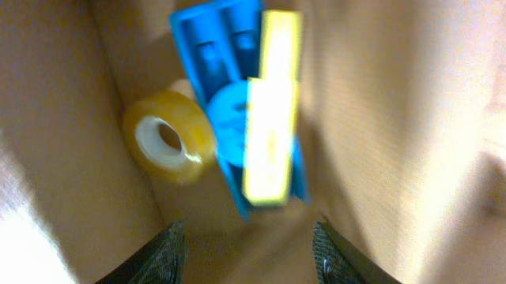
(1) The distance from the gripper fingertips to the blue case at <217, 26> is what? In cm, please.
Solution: 11.7 centimetres
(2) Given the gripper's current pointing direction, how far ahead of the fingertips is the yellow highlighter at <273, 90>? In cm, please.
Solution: 7.1 centimetres
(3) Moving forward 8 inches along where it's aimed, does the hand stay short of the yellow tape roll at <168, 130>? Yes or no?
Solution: no
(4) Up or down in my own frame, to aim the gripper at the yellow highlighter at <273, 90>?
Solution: up
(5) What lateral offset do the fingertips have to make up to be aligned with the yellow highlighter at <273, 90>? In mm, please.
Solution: right: 12 millimetres
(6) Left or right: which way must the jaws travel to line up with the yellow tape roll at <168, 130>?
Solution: left
